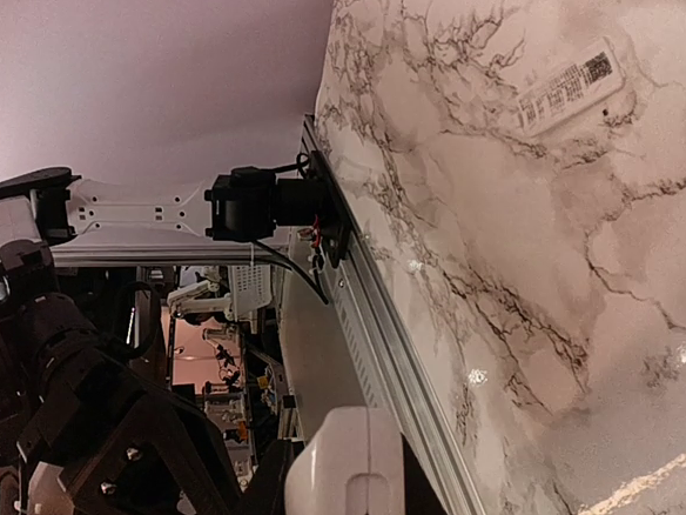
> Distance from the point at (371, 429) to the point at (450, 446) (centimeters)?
Roughly 21.5 centimeters in a straight line.
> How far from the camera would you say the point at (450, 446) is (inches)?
I'd say 9.7 inches.
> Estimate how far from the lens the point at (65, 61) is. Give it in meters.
Roughly 0.486 meters.
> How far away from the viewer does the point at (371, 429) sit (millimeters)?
I'd say 67 millimeters.
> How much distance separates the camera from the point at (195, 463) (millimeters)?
It's 143 millimeters away.
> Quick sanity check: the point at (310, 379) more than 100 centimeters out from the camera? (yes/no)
no
